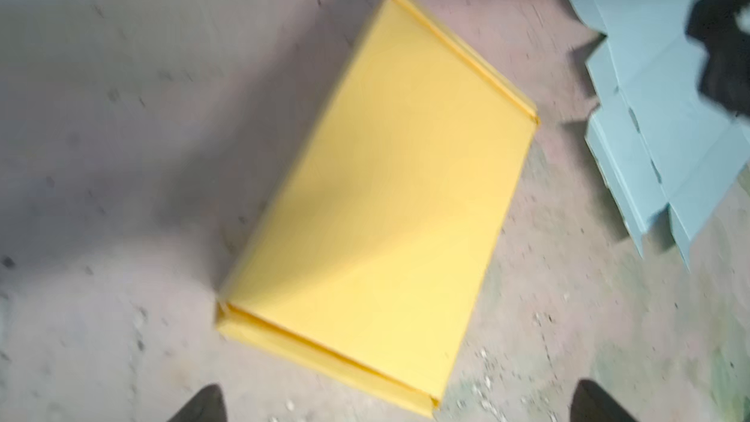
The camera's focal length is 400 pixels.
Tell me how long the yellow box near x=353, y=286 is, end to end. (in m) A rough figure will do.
around 0.15 m
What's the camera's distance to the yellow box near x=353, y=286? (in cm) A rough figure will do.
around 17 cm
